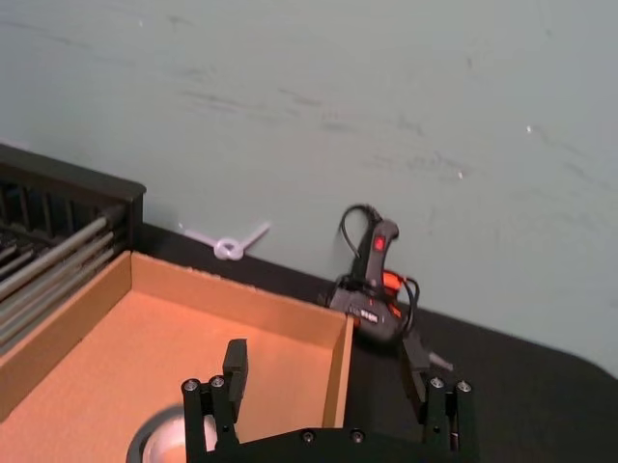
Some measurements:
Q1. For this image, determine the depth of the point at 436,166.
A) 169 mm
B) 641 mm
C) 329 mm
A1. C

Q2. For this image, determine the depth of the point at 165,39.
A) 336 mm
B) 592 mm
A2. A

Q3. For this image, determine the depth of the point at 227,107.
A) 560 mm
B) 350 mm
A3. B

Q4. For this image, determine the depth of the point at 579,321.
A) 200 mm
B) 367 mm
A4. B

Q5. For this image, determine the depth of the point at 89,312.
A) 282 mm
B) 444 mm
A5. A

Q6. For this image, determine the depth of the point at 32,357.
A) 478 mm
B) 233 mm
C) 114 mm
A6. B

